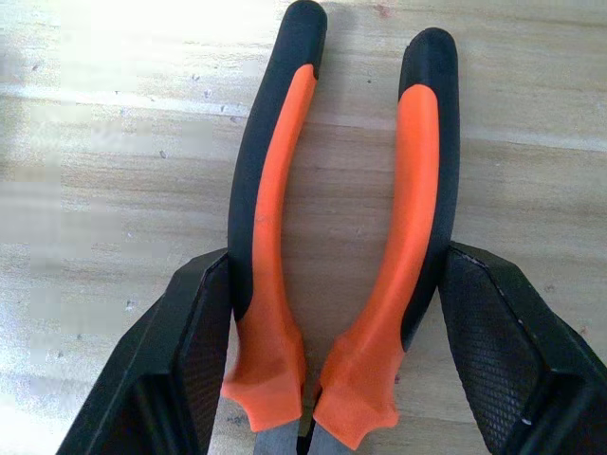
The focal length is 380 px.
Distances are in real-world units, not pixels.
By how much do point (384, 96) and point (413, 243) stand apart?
4.8 cm

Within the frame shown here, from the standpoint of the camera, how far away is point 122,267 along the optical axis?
11.0cm

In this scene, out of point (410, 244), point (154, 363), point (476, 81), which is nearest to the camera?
point (154, 363)

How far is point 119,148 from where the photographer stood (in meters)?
0.112

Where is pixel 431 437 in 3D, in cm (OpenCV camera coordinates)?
(3.7, 5.9, 10.3)

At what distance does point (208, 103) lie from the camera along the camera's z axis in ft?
0.368

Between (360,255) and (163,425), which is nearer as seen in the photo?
(163,425)

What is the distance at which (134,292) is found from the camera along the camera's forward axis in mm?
109

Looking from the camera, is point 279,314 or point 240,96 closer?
point 279,314

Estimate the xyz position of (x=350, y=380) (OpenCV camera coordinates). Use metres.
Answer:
(0.012, 0.036, 0.087)

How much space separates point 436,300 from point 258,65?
8.6cm

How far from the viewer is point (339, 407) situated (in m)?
0.088

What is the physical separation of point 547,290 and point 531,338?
5.7 cm

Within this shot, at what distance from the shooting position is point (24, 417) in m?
0.103

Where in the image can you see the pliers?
[412, 199]

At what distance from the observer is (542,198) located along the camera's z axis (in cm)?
10.9

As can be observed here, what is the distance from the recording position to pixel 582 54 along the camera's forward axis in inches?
4.37
